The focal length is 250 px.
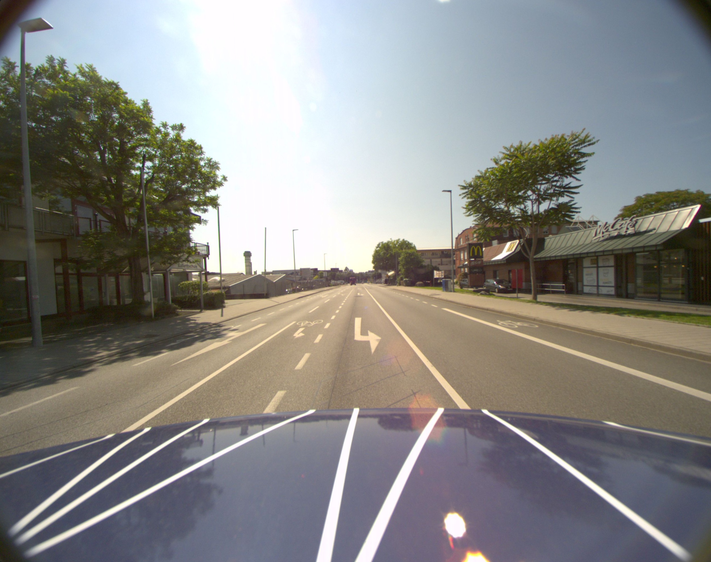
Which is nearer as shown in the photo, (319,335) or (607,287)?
(319,335)

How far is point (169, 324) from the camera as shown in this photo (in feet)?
37.1

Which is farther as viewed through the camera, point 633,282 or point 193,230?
point 633,282

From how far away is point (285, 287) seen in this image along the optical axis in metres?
31.7

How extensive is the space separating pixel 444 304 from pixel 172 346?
44.4 ft

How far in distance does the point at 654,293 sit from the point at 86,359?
28.1 metres

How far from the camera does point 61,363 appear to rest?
6.11m

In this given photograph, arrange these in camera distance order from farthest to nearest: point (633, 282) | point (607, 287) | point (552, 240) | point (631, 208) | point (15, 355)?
point (631, 208), point (552, 240), point (607, 287), point (633, 282), point (15, 355)

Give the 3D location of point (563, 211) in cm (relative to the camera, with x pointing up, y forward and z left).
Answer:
(362, 1247, -1034)

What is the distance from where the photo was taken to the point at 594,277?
19.1 m

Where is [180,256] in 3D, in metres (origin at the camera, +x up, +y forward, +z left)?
(1.51, 14.03, 9.93)

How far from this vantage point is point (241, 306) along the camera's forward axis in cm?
1840

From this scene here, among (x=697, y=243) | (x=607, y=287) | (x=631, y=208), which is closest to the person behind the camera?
(x=697, y=243)

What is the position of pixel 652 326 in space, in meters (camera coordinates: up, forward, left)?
(-1.19, 6.90, -8.17)

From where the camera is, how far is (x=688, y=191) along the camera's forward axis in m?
42.2

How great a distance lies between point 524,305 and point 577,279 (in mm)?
12775

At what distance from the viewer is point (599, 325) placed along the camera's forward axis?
293 inches

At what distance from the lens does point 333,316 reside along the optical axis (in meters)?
11.6

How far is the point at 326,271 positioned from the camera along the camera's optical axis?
68667 millimetres

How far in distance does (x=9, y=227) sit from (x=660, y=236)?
31.2m

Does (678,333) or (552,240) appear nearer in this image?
(678,333)

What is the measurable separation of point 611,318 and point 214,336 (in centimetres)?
1350

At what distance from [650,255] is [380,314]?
19.7 m
